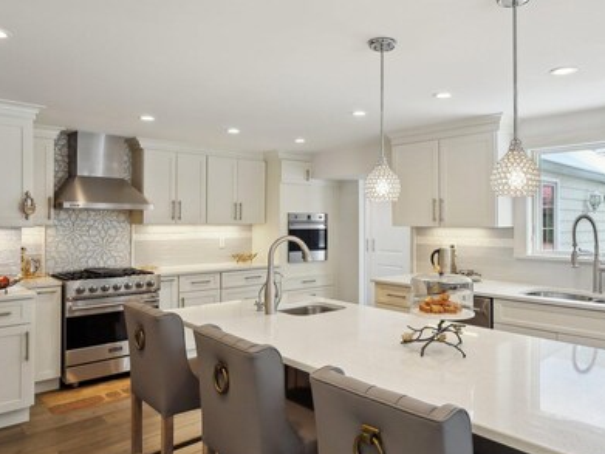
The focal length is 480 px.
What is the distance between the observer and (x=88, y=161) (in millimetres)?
4945

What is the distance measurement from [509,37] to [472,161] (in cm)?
178

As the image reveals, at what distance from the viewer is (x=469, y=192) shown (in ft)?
12.8

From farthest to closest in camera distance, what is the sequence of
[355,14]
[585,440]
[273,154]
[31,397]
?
[273,154] → [31,397] → [355,14] → [585,440]

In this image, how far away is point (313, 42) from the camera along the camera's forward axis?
2.36 metres

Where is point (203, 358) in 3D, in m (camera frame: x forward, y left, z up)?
(1.90, 0.38, -0.51)

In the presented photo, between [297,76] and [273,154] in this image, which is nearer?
[297,76]

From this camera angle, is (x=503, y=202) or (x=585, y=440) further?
(x=503, y=202)

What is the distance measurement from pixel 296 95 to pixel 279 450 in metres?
2.38

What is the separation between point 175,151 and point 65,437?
9.77 feet

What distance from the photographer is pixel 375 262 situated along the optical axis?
235 inches

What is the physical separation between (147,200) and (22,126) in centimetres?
140

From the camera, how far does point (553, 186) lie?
3.90 metres

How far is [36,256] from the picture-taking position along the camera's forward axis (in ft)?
15.5

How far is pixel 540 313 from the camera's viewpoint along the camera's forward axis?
3.09 metres

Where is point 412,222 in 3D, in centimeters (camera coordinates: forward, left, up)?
(432, -103, 4)

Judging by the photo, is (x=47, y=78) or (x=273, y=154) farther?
(x=273, y=154)

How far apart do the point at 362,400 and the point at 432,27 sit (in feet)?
5.59

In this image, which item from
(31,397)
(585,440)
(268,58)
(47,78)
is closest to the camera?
(585,440)

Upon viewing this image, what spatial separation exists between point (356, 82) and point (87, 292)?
9.84 feet

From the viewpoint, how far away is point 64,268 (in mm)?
4904

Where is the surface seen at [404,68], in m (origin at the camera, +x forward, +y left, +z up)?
(2.68, -0.59, 0.90)

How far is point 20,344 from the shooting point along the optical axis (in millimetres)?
3604
